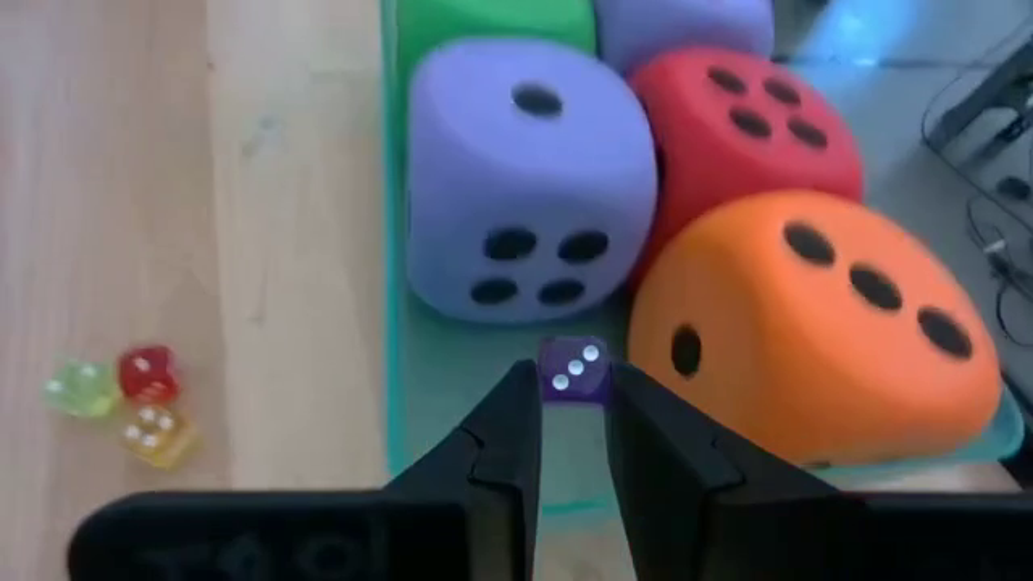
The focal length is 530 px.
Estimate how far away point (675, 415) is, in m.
0.079
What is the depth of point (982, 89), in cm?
222.0
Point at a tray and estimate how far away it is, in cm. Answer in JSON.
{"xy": [449, 357], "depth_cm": 20.3}
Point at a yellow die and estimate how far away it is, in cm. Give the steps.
Pixel: (158, 434)
Edges: (134, 419), (184, 452)
Size in the image = sqrt((184 - 134)^2 + (452 - 419)^2) = 60 px
Actual size ≈ 1.7 cm
Distance = focal length * actual size / size in the image = 530 * 1.7 / 60 = 15.0 cm
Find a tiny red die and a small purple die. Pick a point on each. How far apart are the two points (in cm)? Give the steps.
Tiny red die: pixel (149, 381), depth ≈ 16.3 cm
Small purple die: pixel (572, 355), depth ≈ 10.2 cm
Difference across the image ≈ 12.8 cm
Depth difference = 16.3 - 10.2 = 6.1 cm
Total distance = sqrt(difference across the image^2 + depth difference^2) = sqrt(12.8^2 + 6.1^2) = 14.2 cm
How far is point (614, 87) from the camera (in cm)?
18.4
